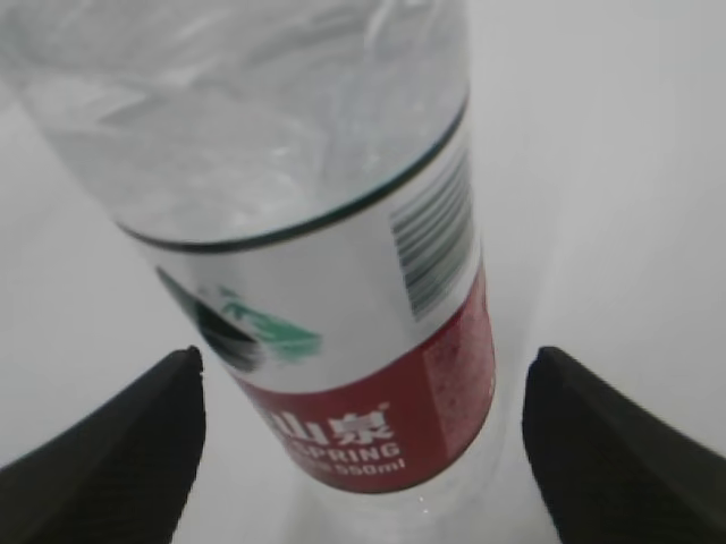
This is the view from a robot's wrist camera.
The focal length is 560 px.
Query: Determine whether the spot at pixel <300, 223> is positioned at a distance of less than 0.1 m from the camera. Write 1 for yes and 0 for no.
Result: 1
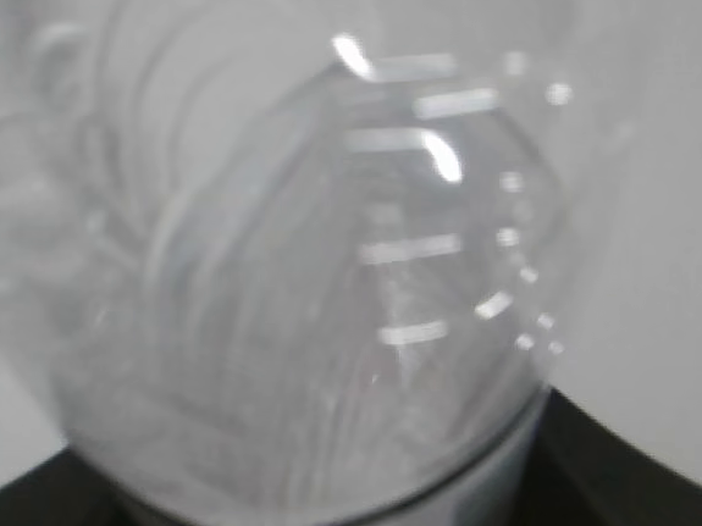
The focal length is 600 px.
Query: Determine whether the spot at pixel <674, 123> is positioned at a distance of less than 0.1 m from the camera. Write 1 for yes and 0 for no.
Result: 0
